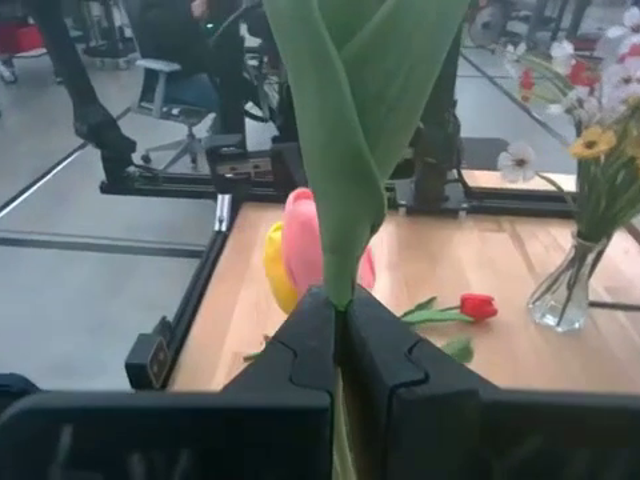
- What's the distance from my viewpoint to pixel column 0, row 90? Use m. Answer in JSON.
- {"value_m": 3.97}
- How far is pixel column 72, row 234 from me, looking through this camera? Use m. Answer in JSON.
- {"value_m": 2.07}
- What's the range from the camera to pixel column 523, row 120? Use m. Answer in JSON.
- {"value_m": 3.63}
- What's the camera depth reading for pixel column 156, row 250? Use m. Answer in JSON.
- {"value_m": 1.99}
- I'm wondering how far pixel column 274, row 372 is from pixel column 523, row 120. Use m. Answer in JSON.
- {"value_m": 4.05}
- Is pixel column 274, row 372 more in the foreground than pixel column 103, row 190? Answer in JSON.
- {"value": true}
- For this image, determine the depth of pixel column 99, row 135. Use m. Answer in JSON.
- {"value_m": 0.75}
